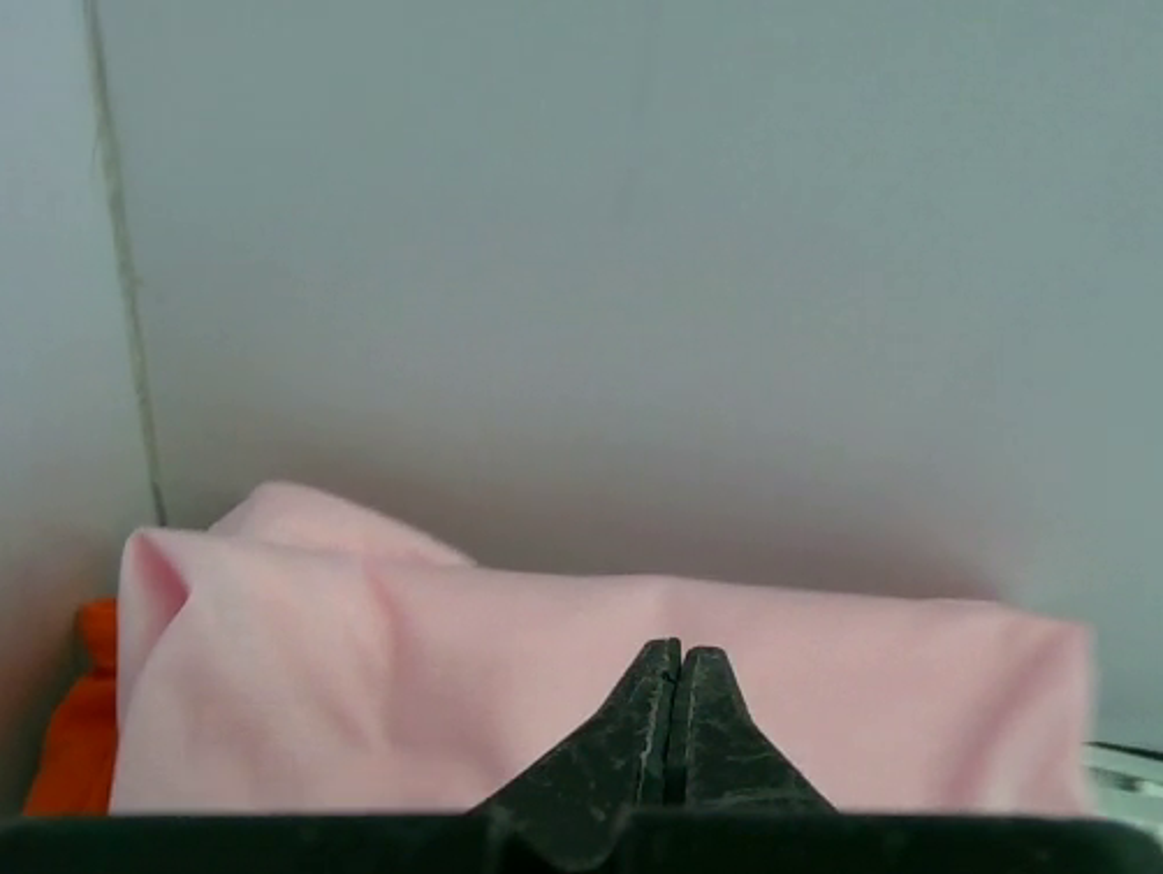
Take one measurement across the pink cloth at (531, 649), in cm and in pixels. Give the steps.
Physical span ≈ 24.1 cm
Endpoints: (121, 649), (1090, 649)
Span in pixels = 1090 − 121 = 969 px
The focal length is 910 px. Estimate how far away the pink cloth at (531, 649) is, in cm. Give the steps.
Depth = focal length × physical span / span in pixels = 910 × 24.1 / 969 = 22.6 cm
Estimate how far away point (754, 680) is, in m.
0.24
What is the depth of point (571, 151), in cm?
18.7
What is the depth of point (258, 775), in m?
0.20
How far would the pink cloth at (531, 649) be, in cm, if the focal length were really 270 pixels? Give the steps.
Depth = focal length × physical span / span in pixels = 270 × 24.1 / 969 = 6.7 cm
